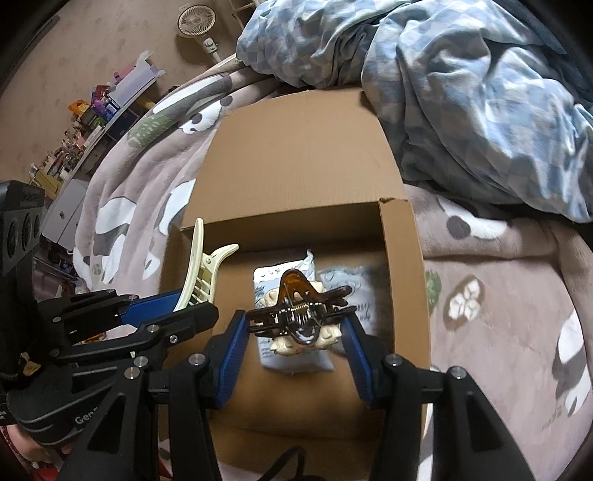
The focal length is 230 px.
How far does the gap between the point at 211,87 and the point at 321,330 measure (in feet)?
1.460

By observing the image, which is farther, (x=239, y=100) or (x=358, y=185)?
(x=239, y=100)

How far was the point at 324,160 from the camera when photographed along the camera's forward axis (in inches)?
7.39

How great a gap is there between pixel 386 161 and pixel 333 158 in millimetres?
46

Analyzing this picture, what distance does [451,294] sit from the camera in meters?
0.208

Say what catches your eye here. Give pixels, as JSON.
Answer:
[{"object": "cream clip", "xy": [202, 273]}, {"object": "box", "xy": [403, 278]}, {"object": "crumpled blue checked duvet", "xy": [463, 110]}, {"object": "fan", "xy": [196, 20]}, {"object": "cluttered shelf", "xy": [92, 122]}]

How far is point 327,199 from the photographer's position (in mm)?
170

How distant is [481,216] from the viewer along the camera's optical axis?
0.629 ft

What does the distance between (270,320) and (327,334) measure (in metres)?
0.031

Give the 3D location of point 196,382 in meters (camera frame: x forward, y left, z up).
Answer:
(0.065, 0.034, -0.045)

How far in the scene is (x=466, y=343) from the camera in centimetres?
18.0

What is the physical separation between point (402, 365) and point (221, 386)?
0.067m

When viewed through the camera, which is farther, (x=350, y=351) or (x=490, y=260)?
(x=490, y=260)

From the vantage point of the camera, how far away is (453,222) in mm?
204

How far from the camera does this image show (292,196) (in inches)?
7.10

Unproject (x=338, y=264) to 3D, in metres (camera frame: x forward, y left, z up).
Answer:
(0.210, -0.041, -0.012)

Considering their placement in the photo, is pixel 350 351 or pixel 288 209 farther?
pixel 288 209

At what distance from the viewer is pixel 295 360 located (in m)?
0.201
